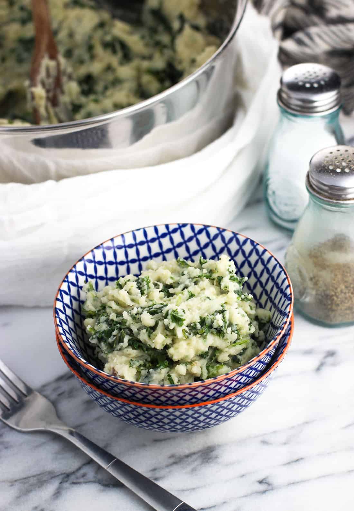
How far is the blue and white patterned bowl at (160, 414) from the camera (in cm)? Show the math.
Edge pixels: (59, 350), (293, 332)
Physical size ≈ 12.2 cm
Size in pixels = √((293 − 59)² + (350 − 332)²) = 235 px
Focal length ≈ 910 px
Depth = focal length × physical size / size in pixels = 910 × 12.2 / 235 = 47.2 cm
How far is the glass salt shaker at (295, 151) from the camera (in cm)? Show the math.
Edge pixels: (319, 64), (291, 230)
Physical size ≈ 11.1 cm
Size in pixels = √((319 − 291)² + (230 − 64)²) = 168 px
Depth = focal length × physical size / size in pixels = 910 × 11.1 / 168 = 60.1 cm
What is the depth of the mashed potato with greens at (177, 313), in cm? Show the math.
Edge pixels: (84, 320), (270, 320)
Physical size ≈ 9.9 cm
Size in pixels = 270 − 84 = 186 px
Depth = focal length × physical size / size in pixels = 910 × 9.9 / 186 = 48.4 cm
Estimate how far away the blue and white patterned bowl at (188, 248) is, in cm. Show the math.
Edge pixels: (53, 311), (292, 311)
Physical size ≈ 13.7 cm
Size in pixels = 292 − 53 = 239 px
Depth = focal length × physical size / size in pixels = 910 × 13.7 / 239 = 52.2 cm
